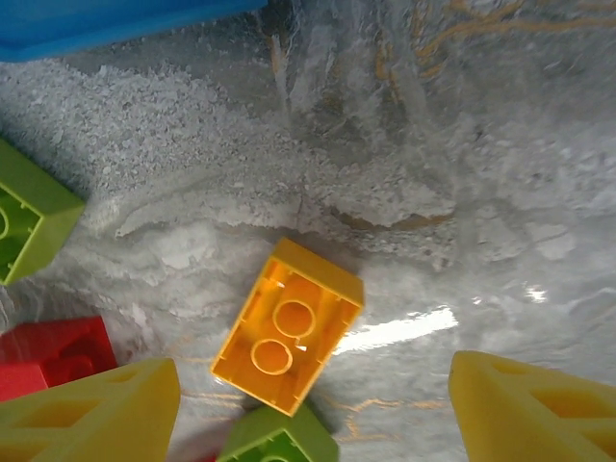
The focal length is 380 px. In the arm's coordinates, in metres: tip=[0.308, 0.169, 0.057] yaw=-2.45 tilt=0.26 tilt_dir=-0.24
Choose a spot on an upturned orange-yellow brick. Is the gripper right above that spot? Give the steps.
Upturned orange-yellow brick: at (289, 321)
Going straight down, the gripper lands at: (325, 325)
Error right in the picture ≈ -0.011 m
Error up in the picture ≈ 0.001 m
Picture right, in the arm's axes = (cos(yaw), sin(yaw)) = (cos(-2.45), sin(-2.45)) = (-0.770, -0.638)
Picture up, in the arm's axes = (-sin(yaw), cos(yaw)) = (0.638, -0.770)
Move = error right * picture right + error up * picture up = -0.011 * (-0.770, -0.638) + 0.001 * (0.638, -0.770) = (0.009, 0.006) m
Target = tip + move = (0.308, 0.169) + (0.009, 0.006) = (0.317, 0.175) m
Distance to move = sqrt(0.009^2 + 0.006^2) = 0.011 m
Lined up (within 0.02 m)? 0.011 < 0.02, so yes
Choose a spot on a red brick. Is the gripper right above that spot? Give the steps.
Red brick: at (53, 351)
Going straight down, the gripper lands at: (325, 325)
Error right in the picture ≈ -0.092 m
Error up in the picture ≈ -0.011 m
Picture right, in the arm's axes = (cos(yaw), sin(yaw)) = (cos(-2.45), sin(-2.45)) = (-0.770, -0.638)
Picture up, in the arm's axes = (-sin(yaw), cos(yaw)) = (0.638, -0.770)
Move = error right * picture right + error up * picture up = -0.092 * (-0.770, -0.638) + (-0.011) * (0.638, -0.770) = (0.064, 0.067) m
Target = tip + move = (0.308, 0.169) + (0.064, 0.067) = (0.372, 0.236) m
Distance to move = sqrt(0.064^2 + 0.067^2) = 0.093 m
Lined up (within 0.02 m)? 0.093 >= 0.02, so no
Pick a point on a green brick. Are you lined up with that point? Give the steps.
Green brick: at (24, 218)
Going straight down, the gripper lands at: (325, 325)
Error right in the picture ≈ -0.097 m
Error up in the picture ≈ 0.035 m
Picture right, in the arm's axes = (cos(yaw), sin(yaw)) = (cos(-2.45), sin(-2.45)) = (-0.770, -0.638)
Picture up, in the arm's axes = (-sin(yaw), cos(yaw)) = (0.638, -0.770)
Move = error right * picture right + error up * picture up = -0.097 * (-0.770, -0.638) + 0.035 * (0.638, -0.770) = (0.097, 0.035) m
Target = tip + move = (0.308, 0.169) + (0.097, 0.035) = (0.405, 0.204) m
Distance to move = sqrt(0.097^2 + 0.035^2) = 0.103 m
Lined up (within 0.02 m)? 0.103 >= 0.02, so no
